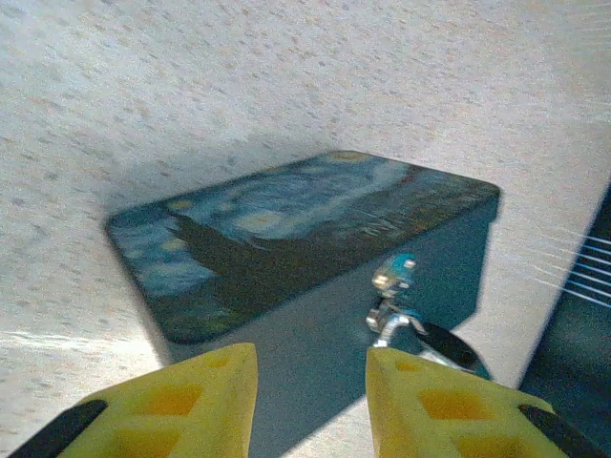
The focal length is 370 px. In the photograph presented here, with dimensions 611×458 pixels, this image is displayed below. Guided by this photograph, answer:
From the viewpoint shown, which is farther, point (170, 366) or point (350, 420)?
point (350, 420)

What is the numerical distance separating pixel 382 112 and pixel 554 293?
1.916 feet

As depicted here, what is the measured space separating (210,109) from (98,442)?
19.2 centimetres

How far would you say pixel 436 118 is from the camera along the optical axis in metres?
0.34

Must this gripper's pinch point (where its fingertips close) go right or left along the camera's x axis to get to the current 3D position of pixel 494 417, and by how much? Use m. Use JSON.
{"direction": "right", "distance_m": 0.029}

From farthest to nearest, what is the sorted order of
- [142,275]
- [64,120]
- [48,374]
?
1. [48,374]
2. [64,120]
3. [142,275]

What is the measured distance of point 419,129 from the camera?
12.84 inches

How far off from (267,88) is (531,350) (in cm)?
71.6

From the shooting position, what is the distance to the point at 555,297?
67.8 cm

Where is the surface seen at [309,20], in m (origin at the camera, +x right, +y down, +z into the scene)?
(0.003, -0.133, 0.235)

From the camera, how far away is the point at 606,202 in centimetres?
70.1

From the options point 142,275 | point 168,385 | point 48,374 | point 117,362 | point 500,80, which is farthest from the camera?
point 500,80

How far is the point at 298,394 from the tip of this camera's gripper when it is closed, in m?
0.06

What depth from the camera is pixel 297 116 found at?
25.1 centimetres

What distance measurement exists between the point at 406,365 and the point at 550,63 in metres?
0.49

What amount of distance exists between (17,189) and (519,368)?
2.578ft

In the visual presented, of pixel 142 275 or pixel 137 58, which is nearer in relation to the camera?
pixel 142 275

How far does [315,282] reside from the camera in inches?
5.06

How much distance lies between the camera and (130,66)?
18.6cm

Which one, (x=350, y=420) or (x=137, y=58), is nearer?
(x=137, y=58)

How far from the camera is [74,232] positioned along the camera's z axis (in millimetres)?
193

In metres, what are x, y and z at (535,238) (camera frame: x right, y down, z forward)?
(0.340, 0.014, 0.546)

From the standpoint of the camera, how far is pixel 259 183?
0.731ft

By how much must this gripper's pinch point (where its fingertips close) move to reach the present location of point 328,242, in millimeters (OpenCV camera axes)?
(8, -28, 59)

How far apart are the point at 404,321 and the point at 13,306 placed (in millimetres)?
192

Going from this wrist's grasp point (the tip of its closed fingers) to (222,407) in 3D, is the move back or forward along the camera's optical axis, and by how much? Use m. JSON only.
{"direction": "back", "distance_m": 0.031}

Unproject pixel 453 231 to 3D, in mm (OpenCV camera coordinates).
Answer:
(67, 1, 166)
